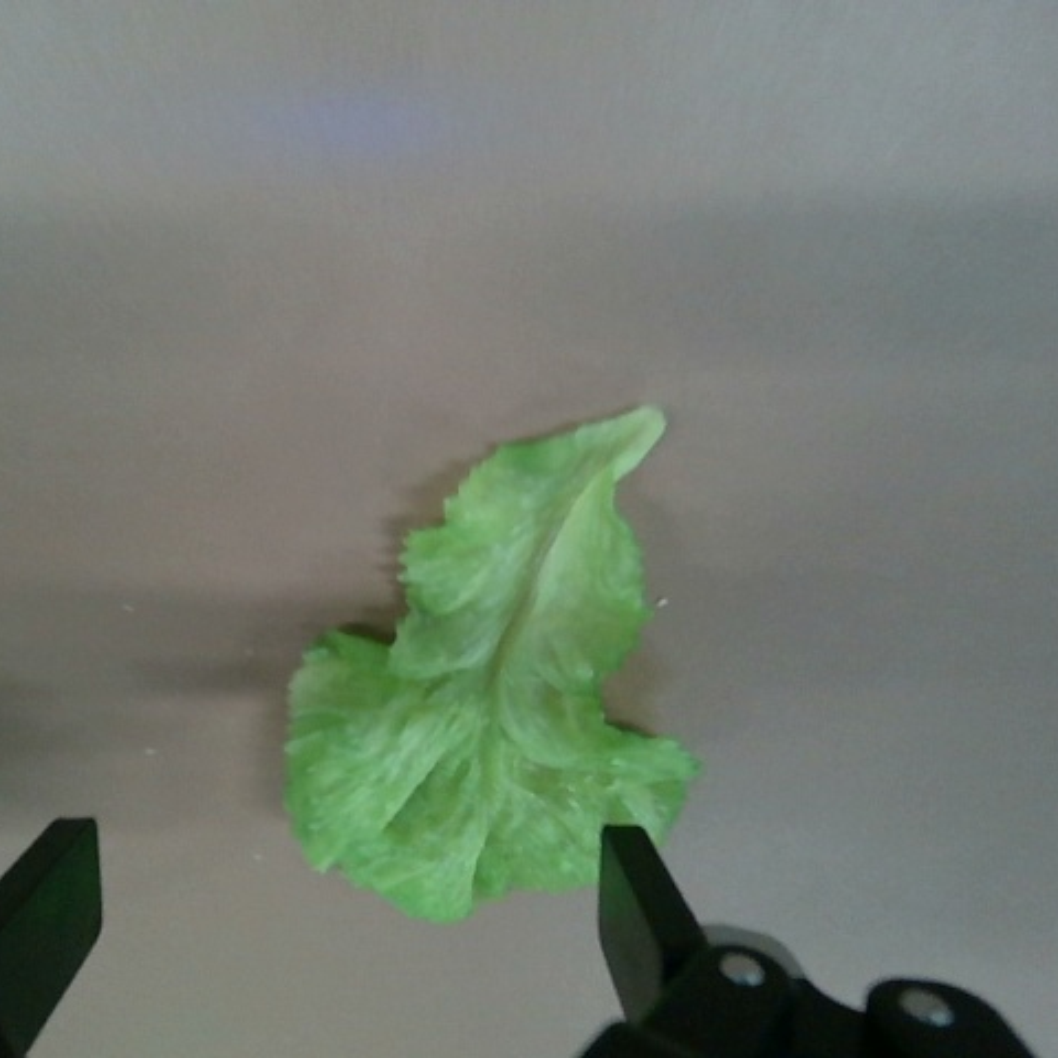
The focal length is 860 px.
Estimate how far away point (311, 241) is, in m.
0.19
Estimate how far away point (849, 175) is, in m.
0.18
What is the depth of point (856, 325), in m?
0.20
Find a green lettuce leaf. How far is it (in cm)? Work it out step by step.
Location: (459, 770)
Edges: (291, 688), (625, 656)
Size in pixels = √((625 - 291)² + (688 - 656)²) = 336 px
True size ≈ 8.8 cm
Depth = focal length · true size / size in pixels = 860 · 8.8 / 336 = 22.5 cm
